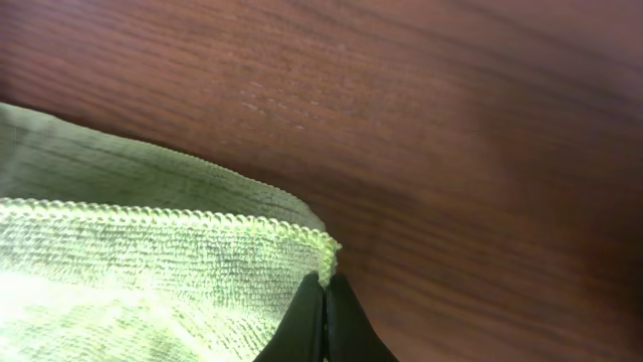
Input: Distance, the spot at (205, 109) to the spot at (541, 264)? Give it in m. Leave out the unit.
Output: 0.179
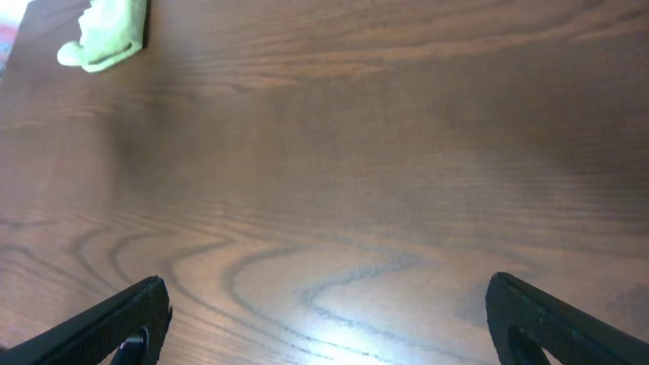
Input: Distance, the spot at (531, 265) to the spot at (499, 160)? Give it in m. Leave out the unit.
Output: 0.081
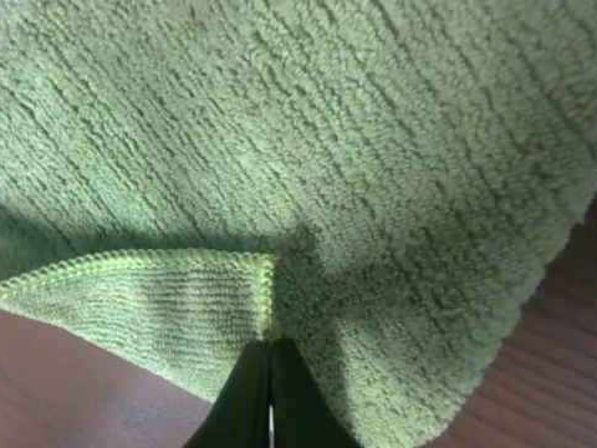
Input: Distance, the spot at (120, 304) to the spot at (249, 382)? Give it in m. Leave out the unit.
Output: 0.056
